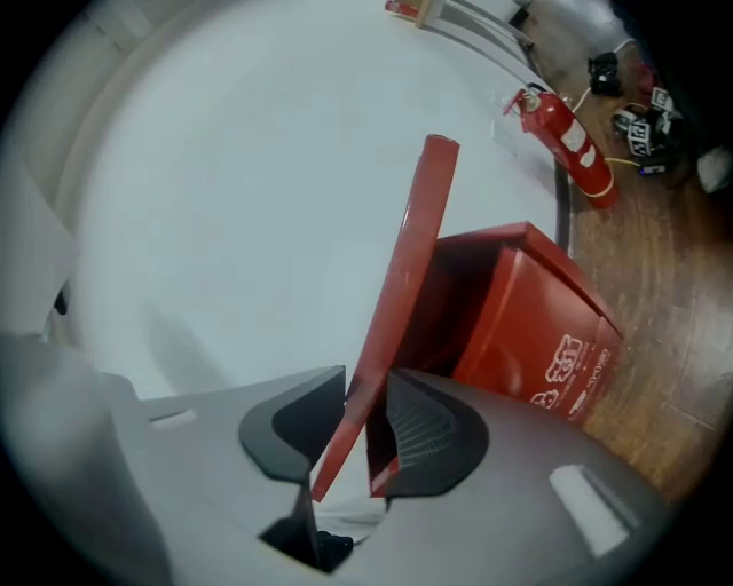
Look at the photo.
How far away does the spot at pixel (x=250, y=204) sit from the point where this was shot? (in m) 0.286 m
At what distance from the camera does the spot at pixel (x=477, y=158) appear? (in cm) 31.5 cm
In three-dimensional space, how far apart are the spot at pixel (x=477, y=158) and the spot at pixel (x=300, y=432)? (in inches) 21.3 in
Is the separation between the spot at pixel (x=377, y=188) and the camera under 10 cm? no
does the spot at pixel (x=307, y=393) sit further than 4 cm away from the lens yes
